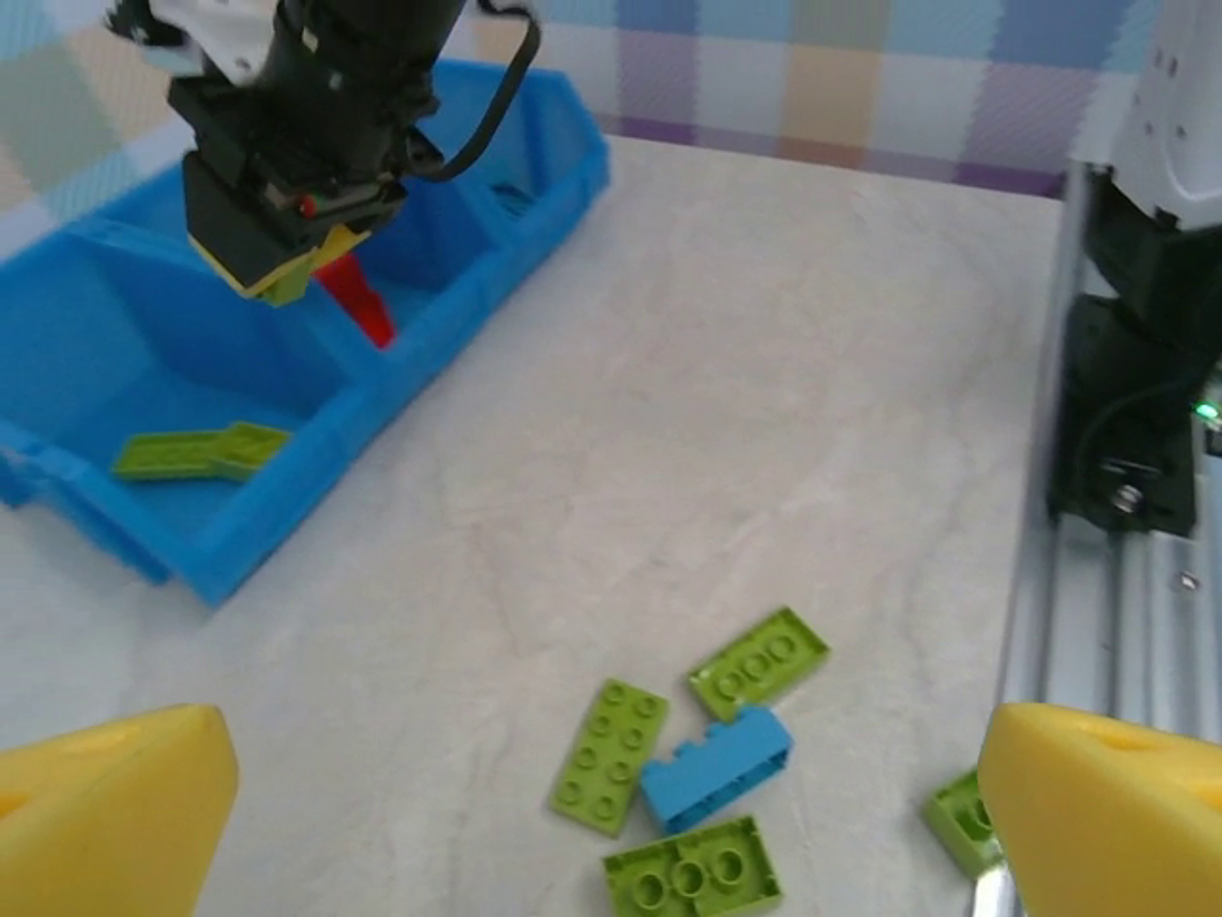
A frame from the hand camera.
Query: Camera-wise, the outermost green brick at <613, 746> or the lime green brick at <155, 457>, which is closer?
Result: The outermost green brick.
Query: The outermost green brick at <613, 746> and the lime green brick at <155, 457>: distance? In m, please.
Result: 0.341 m.
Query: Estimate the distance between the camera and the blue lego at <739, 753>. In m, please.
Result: 0.306 m.
